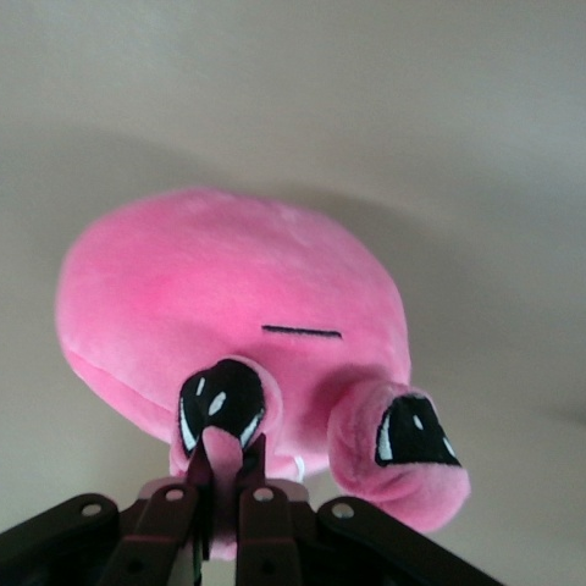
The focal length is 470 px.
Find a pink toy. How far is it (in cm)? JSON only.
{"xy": [227, 318], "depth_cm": 19.1}
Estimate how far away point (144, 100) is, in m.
0.393
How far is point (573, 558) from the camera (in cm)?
57.7
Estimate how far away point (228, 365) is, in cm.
15.9
